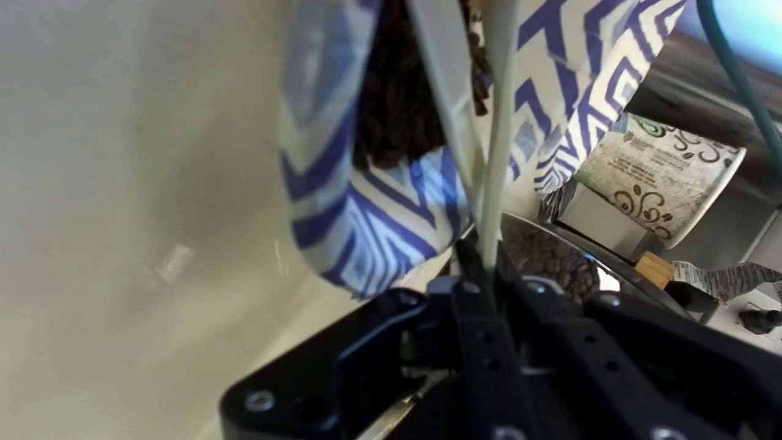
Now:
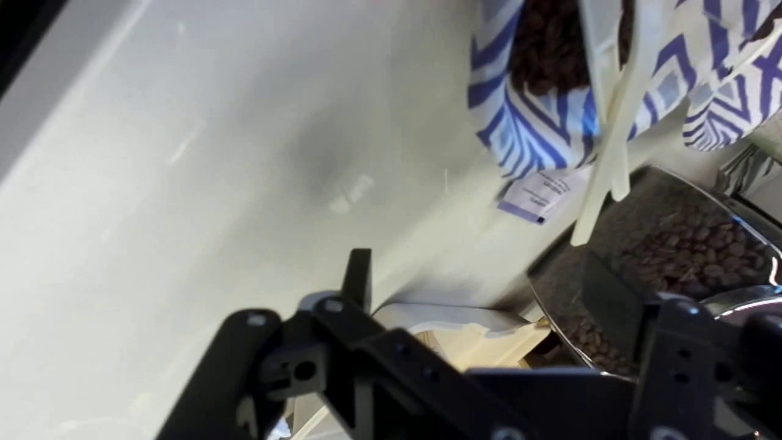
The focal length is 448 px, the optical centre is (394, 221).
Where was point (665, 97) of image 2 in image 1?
[523, 149]
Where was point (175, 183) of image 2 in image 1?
out of view
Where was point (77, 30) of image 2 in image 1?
out of view
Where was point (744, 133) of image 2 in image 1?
[575, 170]
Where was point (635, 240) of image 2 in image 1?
hidden
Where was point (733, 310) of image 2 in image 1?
hidden
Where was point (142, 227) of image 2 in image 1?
out of view
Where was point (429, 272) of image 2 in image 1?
hidden
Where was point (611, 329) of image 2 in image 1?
on the gripper
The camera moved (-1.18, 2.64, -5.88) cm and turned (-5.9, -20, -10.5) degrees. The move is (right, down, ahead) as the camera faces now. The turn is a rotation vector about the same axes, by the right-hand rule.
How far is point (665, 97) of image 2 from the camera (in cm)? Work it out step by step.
Same point in image 1: (523, 149)
Lens distortion: small
Corrected for the turn = (523, 149) rotated by (5.9, 20, 10.5) degrees = (745, 128)
Shift in x = 745 - 665 = 80 px
Pixels from centre = 745 - 394 = 351 px
Depth = (focal length * move right - pixels from centre * move ahead) / shift = (448 * (-1.18) - 351 * (-5.88)) / 80 = (-528.64 - (-2063.88)) / 80 = 1535.24 / 80 = 19.2 cm
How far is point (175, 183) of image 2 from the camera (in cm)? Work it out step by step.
Same point in image 1: out of view, so can't triangulate
Depth by eye: about 14.4 cm
